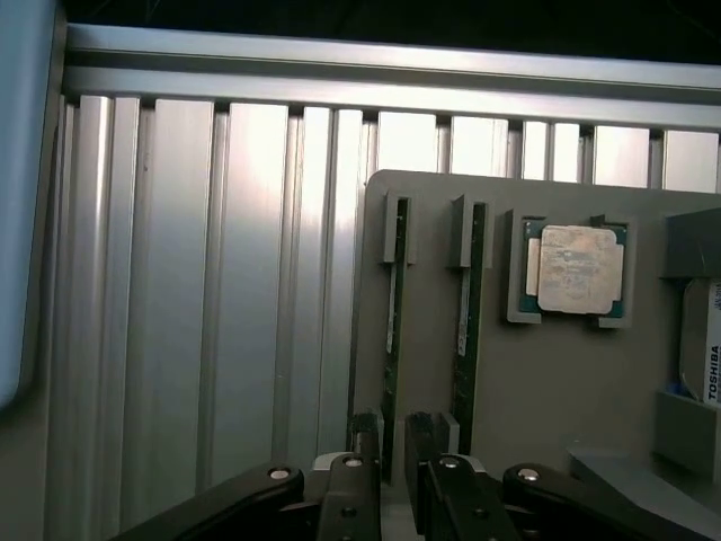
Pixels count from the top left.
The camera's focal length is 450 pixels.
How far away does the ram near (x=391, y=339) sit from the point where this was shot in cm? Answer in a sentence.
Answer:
I'd say 21.7 cm.
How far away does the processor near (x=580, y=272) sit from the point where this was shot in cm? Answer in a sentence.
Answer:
I'd say 22.0 cm.
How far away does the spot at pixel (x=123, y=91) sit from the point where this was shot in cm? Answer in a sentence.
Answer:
I'd say 23.5 cm.
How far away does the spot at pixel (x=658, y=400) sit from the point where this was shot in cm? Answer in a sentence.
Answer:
I'd say 23.3 cm.
